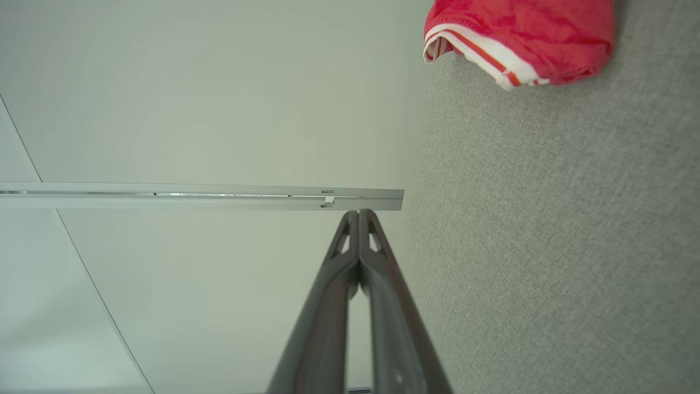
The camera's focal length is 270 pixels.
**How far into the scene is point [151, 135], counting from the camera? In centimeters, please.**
Around 63.6 cm.

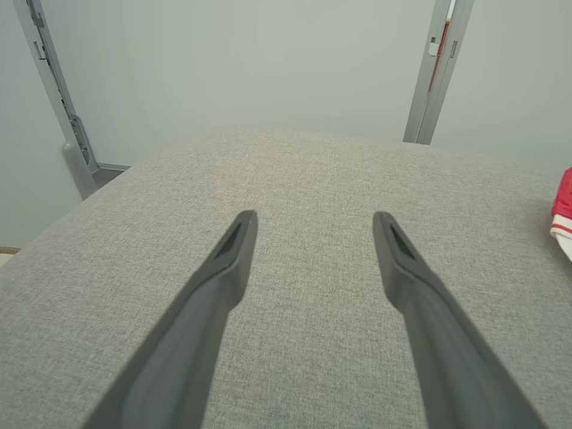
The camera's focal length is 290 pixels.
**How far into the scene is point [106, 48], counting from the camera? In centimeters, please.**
Around 77.0 cm.

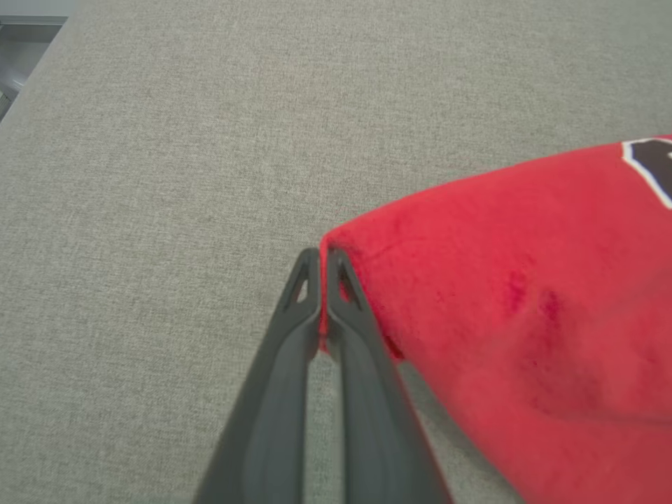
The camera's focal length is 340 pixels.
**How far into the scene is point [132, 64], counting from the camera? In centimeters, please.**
Around 22.5 cm.

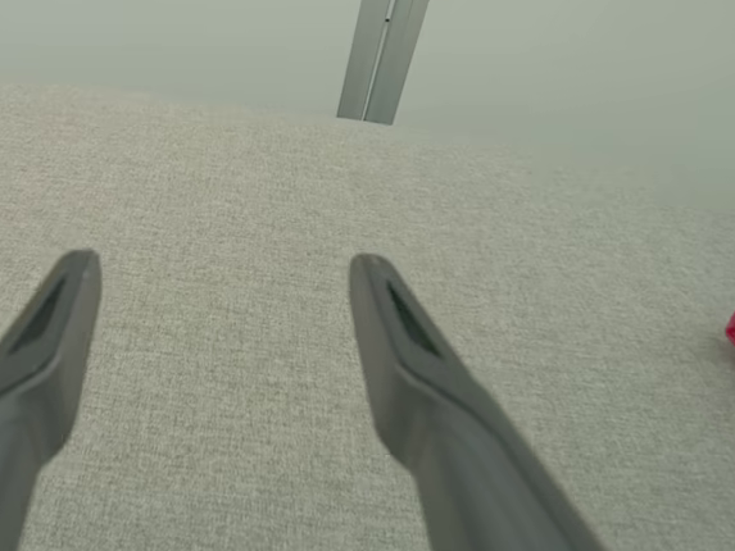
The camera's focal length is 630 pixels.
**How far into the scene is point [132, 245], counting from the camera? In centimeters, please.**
Around 28.0 cm.

